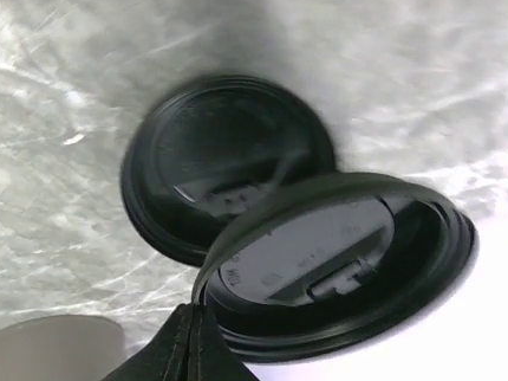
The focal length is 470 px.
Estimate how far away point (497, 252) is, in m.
0.39
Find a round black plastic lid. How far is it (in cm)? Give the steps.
Position in the image: (230, 140)
Endpoints: (130, 219), (300, 99)
Span in the image = √((300 - 130)² + (219 - 99)²) = 208 px
Physical span ≈ 8.7 cm
Depth = focal length · physical span / span in the image = 470 · 8.7 / 208 = 19.7 cm
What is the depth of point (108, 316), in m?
0.33
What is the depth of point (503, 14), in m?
0.20
